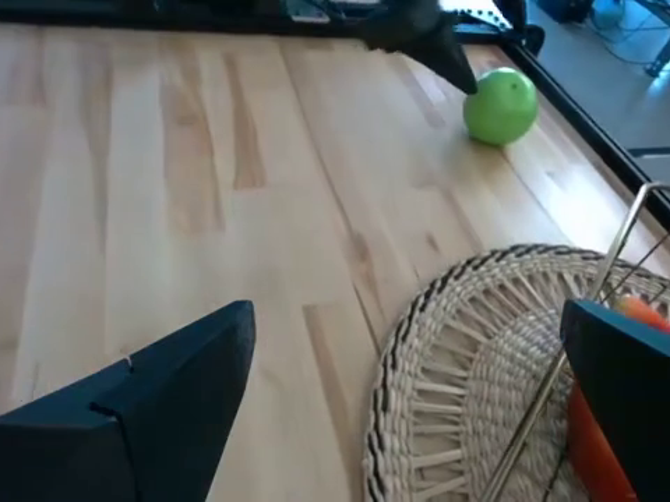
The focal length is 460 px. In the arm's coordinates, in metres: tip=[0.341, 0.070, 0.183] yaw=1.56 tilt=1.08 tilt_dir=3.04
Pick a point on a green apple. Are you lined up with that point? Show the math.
Green apple: pixel (501, 105)
Spot straight below the gripper: below the image
Gap right in the image ≈ 0.146 m
Gap up in the image ≈ 0.373 m
Image right, in the arm's axes = (cos(yaw), sin(yaw)) = (cos(1.56), sin(1.56)) = (0.011, 1.000)
Image up, in the arm's axes = (-sin(yaw), cos(yaw)) = (-1.000, 0.011)
Move = gap right × image right + gap up × image up = 0.146 × (0.011, 1.000) + 0.373 × (-1.000, 0.011) = (-0.371, 0.150) m
Goal = tip + move = (0.341, 0.070) + (-0.371, 0.150) = (-0.030, 0.220) m
Distance to move = √((-0.371)² + 0.150²) = 0.400 m
Lined up (within 0.02 m)? 0.400 ≥ 0.02, so no
